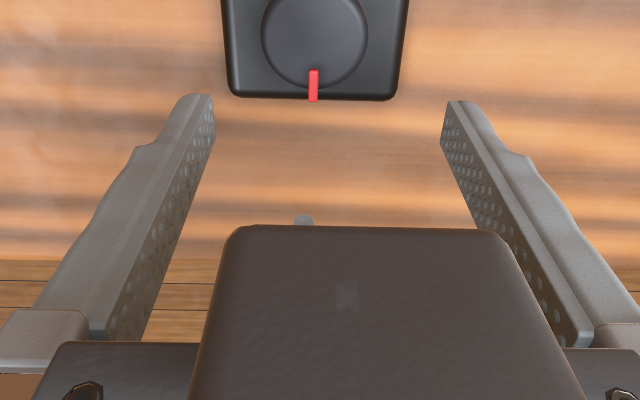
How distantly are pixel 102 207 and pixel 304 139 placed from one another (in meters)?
0.170

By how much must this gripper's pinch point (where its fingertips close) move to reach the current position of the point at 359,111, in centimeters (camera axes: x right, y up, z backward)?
(1.8, 2.0, -9.0)

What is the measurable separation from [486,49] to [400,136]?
0.063 meters

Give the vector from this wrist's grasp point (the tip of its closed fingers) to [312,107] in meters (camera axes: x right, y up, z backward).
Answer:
(-0.007, 0.022, -0.089)

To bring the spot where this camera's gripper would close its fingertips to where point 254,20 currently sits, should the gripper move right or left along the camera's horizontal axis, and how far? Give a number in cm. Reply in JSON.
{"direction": "left", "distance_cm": 3.4}

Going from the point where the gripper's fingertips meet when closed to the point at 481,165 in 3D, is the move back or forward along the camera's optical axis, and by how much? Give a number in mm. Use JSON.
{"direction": "back", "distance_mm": 37}

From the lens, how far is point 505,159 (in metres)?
0.128

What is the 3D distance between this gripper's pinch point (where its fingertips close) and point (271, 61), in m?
0.045

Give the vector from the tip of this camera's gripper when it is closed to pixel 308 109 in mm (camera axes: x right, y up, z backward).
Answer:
(-10, 21, -89)

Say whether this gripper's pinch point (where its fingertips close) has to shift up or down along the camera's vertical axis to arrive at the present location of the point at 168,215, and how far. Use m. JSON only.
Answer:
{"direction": "down", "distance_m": 0.033}

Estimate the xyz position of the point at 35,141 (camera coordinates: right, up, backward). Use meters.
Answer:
(-0.162, 0.033, -0.266)

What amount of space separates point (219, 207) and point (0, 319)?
178.4cm

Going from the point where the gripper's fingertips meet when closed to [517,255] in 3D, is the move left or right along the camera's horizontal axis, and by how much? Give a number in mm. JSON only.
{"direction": "right", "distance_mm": 41}

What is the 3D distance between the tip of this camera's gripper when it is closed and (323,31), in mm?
42

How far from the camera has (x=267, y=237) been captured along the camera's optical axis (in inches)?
1.93

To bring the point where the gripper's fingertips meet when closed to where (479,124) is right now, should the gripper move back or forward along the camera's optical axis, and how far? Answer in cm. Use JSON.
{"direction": "back", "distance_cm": 2.0}

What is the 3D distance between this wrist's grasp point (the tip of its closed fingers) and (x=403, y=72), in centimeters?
9.5

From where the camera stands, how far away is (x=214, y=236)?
30.7 centimetres

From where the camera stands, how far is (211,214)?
0.974ft

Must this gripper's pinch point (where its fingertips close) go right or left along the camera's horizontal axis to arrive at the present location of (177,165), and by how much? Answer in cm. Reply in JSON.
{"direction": "left", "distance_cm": 4.0}
